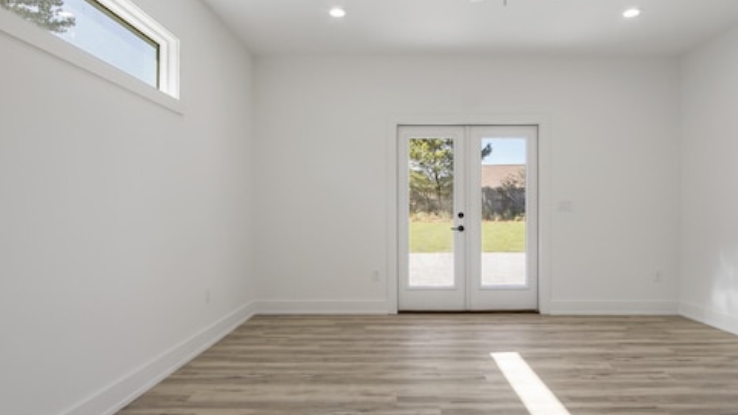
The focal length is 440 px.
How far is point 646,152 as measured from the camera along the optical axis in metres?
4.64

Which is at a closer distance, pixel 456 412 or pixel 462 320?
pixel 456 412

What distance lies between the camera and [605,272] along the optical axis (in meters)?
4.67

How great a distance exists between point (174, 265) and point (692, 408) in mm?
3431

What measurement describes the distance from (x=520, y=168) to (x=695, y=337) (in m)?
2.30

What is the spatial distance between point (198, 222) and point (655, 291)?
4.72 m

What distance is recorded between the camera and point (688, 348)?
3.42 metres

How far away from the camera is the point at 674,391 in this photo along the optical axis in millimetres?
2592

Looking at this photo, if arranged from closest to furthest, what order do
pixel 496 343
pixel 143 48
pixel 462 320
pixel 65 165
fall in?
pixel 65 165 → pixel 143 48 → pixel 496 343 → pixel 462 320

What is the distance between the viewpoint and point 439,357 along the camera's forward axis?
3.35 meters

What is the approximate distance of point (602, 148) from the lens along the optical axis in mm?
4693

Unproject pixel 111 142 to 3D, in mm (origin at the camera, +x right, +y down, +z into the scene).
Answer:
(-1431, -365, 2565)

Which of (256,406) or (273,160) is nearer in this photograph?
(256,406)

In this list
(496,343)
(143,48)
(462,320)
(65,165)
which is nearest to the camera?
(65,165)

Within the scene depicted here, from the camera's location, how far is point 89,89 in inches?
94.2

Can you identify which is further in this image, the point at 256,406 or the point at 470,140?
the point at 470,140

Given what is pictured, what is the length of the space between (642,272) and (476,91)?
2.72 m

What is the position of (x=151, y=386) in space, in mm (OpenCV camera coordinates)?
(-1378, 1140, 2906)

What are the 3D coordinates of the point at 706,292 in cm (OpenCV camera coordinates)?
(343, 86, 420)

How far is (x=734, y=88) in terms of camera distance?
384 cm

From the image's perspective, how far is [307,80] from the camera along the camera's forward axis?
4930mm

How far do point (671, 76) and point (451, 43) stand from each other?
2.52m

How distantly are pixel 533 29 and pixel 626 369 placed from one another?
3037 mm
